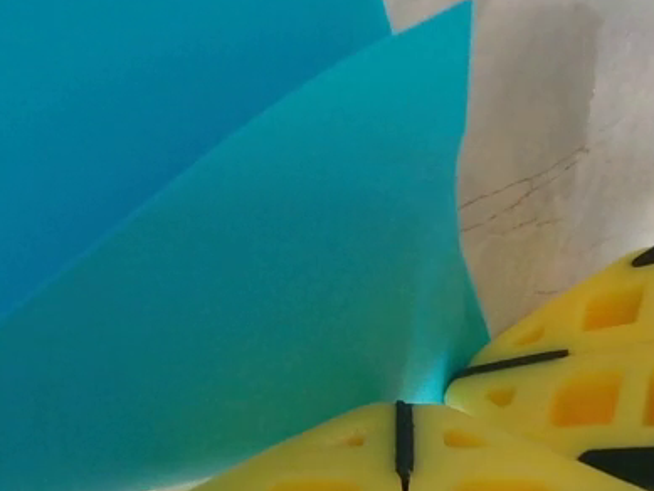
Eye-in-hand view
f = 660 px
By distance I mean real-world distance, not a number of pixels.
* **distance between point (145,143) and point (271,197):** 1.5 centimeters
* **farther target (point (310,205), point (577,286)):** point (577,286)
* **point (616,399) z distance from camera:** 9.0 centimeters
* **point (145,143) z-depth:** 6.8 centimeters
